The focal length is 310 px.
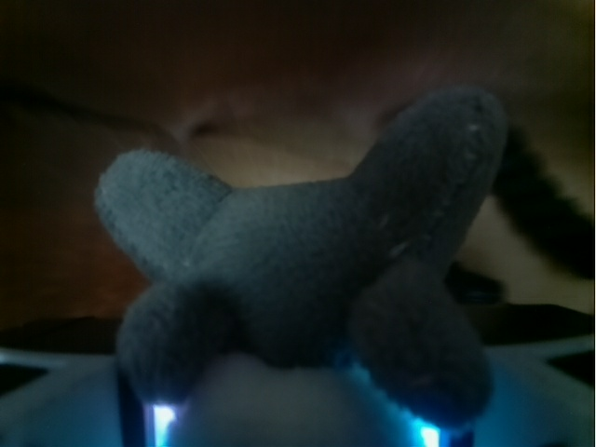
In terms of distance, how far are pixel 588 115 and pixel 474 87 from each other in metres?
0.040

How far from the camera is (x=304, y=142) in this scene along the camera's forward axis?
0.124 m

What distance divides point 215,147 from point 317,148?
0.149ft

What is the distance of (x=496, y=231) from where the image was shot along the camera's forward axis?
0.372ft

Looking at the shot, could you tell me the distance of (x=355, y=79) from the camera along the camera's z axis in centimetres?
10.7

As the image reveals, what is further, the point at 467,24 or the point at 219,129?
the point at 219,129

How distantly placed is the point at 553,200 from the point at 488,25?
0.202 ft

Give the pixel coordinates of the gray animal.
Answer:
[308, 252]

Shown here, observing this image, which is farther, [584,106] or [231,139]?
[231,139]

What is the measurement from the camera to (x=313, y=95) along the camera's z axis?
0.375 ft

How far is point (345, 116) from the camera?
11.6 cm

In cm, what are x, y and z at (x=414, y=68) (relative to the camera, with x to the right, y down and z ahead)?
(4.3, -5.3, 9.8)

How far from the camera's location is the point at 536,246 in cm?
10.9

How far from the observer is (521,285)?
11.4 centimetres

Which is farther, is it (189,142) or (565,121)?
(189,142)

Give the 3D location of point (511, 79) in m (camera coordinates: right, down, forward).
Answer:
(0.073, -0.048, 0.091)

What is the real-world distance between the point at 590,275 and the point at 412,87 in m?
0.087

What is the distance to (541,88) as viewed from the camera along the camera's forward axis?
90 mm
